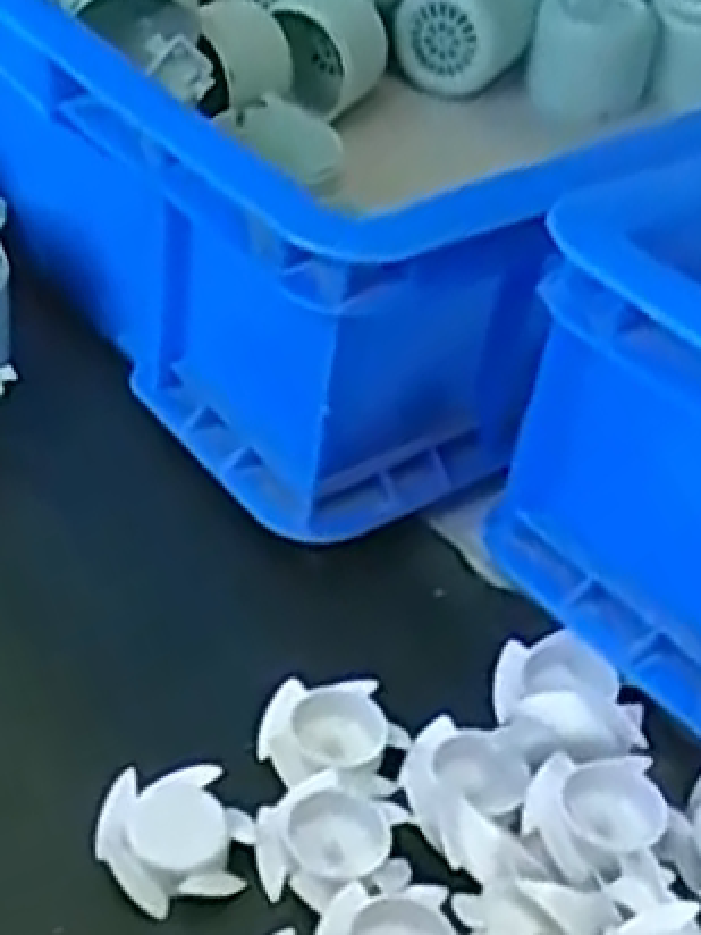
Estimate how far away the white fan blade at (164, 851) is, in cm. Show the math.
Opposite edges: (94, 839), (253, 839)
Actual span ≈ 4.2 cm
Apparent span = 253 - 94 = 159 px
Focal length ≈ 1440 px
Depth = focal length * actual span / apparent span = 1440 * 4.2 / 159 = 38.0 cm
